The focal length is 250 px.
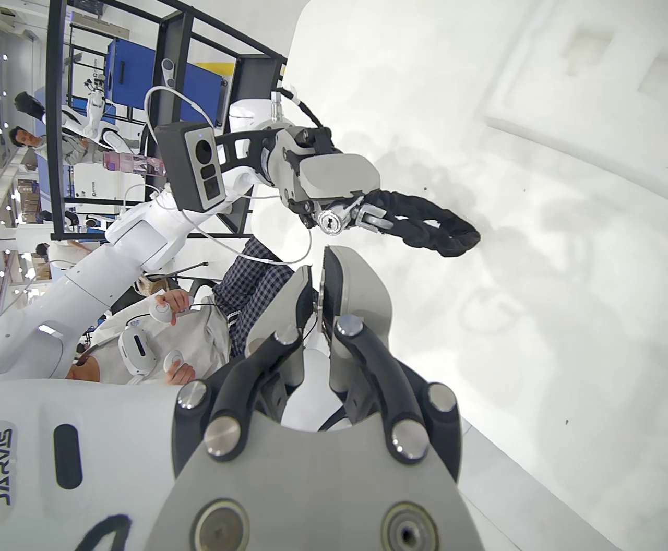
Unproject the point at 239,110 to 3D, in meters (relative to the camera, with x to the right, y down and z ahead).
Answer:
(-0.112, -0.197, 0.319)

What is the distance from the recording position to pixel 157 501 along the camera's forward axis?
23.5cm

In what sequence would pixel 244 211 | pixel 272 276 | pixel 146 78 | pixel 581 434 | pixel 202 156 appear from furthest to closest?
pixel 146 78, pixel 244 211, pixel 272 276, pixel 581 434, pixel 202 156

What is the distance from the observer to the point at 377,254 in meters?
0.477

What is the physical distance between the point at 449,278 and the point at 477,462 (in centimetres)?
103.0

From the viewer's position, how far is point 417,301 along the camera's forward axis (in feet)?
1.415

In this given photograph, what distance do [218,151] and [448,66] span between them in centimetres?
36.6

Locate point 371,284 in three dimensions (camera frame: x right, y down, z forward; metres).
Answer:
(0.019, 0.009, 0.103)

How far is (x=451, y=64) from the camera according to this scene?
1.176 ft

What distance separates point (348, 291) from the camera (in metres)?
0.102

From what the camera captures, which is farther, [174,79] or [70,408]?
[174,79]

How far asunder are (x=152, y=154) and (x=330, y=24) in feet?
3.054

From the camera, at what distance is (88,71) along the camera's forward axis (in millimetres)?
3110

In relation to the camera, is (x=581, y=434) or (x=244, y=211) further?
(x=244, y=211)

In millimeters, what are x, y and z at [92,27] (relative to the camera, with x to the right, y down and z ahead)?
(-3397, -3429, 3188)

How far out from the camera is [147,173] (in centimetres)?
97.0

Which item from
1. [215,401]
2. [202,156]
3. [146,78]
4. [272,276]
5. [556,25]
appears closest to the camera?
[215,401]

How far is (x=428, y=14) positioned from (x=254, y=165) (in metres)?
0.387

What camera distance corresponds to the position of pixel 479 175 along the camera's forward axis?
35.2 centimetres

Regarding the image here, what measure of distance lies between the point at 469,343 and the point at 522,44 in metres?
0.403

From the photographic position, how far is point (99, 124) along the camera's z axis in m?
2.220

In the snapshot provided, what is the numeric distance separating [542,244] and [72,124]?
321.8 cm
